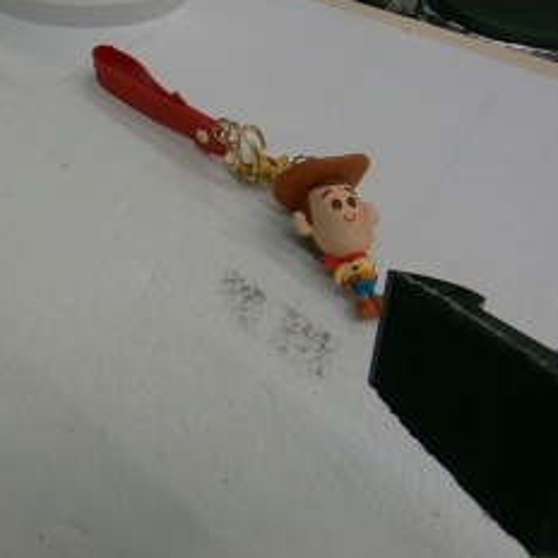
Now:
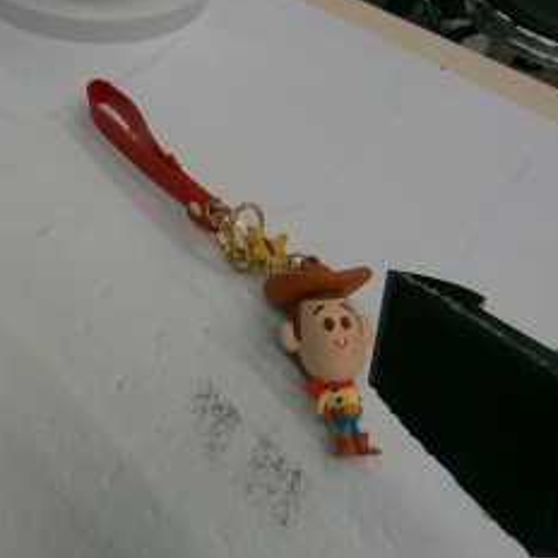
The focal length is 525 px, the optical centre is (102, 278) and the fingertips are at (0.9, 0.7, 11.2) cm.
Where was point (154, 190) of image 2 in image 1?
[162, 131]
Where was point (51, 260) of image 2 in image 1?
[76, 187]
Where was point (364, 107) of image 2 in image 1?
[341, 61]
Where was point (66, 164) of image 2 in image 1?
[79, 116]
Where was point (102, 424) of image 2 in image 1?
[140, 308]
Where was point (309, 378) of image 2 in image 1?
[324, 257]
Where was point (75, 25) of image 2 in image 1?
[74, 11]
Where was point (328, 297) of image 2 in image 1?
[333, 183]
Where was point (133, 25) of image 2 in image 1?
[126, 9]
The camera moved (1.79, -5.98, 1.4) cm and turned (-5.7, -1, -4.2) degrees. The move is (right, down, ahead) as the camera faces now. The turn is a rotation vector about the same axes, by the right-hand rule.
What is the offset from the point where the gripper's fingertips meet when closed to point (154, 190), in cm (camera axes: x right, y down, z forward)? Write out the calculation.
Match in image 1: (162, 131)
Lens distortion: small
With the camera's turn undone = (162, 131) rotated by (5.7, 1, 4.2) degrees = (186, 78)
Disparity in y = 78 − 190 = -112 px
Pixels from centre = 78 − 278 = -200 px
Depth = (focal length × move down − pixels from centre × move ahead) ÷ disparity = (525 × (-5.98) − (-200) × 1.4) ÷ (-112) = (-3139.5 − (-280)) ÷ (-112) = -2859.5 ÷ (-112) = 25.5 cm
Right of the camera = (x − centre x) × depth ÷ focal length = (154 − 102) × 25.5 ÷ 525 = 2.5 cm
Down from the camera = (y − centre y) × depth ÷ focal length = (190 − 278) × 25.5 ÷ 525 = -4.3 cm
From the fingertips = (right, down, depth) − fingertips = (2.5, -4.3, 25.5) − (0.9, 0.7, 11.2) = (1.6, -5.0, 14.3) cm
Is that point where the fingertips would close? no
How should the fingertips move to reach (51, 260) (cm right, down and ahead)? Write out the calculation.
Match in image 1: (76, 187)
Lens distortion: small
With the camera's turn undone = (76, 187) rotated by (5.7, 1, 4.2) degrees = (94, 131)
Disparity in y = 131 − 260 = -129 px
Pixels from centre = 131 − 278 = -147 px
Depth = (focal length × move down − pixels from centre × move ahead) ÷ disparity = (525 × (-5.98) − (-147) × 1.4) ÷ (-129) = (-3139.5 − (-205.8)) ÷ (-129) = -2933.7 ÷ (-129) = 22.7 cm
Right of the camera = (x − centre x) × depth ÷ focal length = (51 − 102) × 22.7 ÷ 525 = -2.2 cm
Down from the camera = (y − centre y) × depth ÷ focal length = (260 − 278) × 22.7 ÷ 525 = -0.8 cm
From the fingertips = (right, down, depth) − fingertips = (-2.2, -0.8, 22.7) − (0.9, 0.7, 11.2) = (-3.1, -1.5, 11.5) cm
Is that point where the fingertips would close? no
